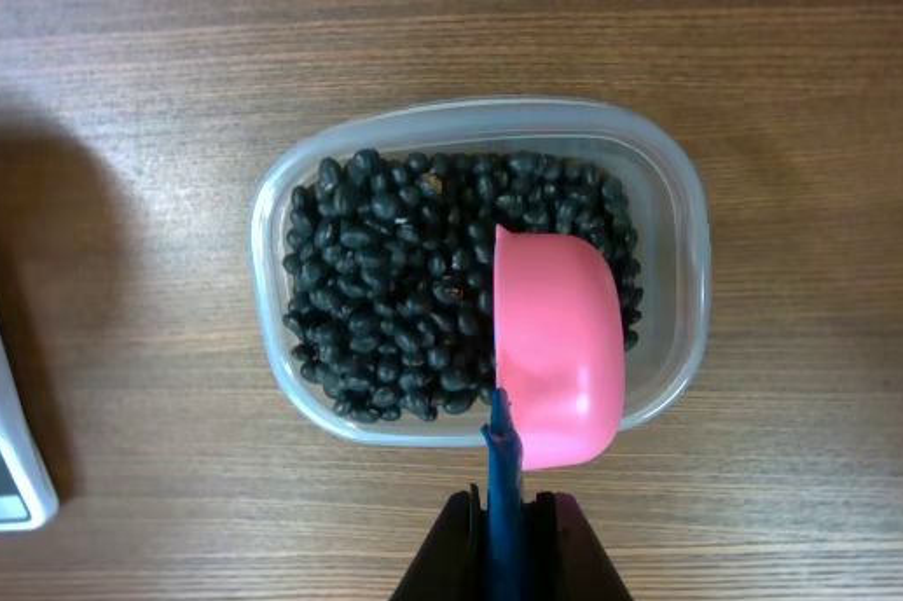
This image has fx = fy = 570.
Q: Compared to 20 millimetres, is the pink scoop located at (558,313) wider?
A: yep
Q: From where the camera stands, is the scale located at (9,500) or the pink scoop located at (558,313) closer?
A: the pink scoop
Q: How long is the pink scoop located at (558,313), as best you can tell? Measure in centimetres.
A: 6.5 centimetres
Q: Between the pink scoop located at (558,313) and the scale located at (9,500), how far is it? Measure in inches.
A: 12.9 inches
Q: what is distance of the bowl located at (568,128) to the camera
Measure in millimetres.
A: 188 millimetres
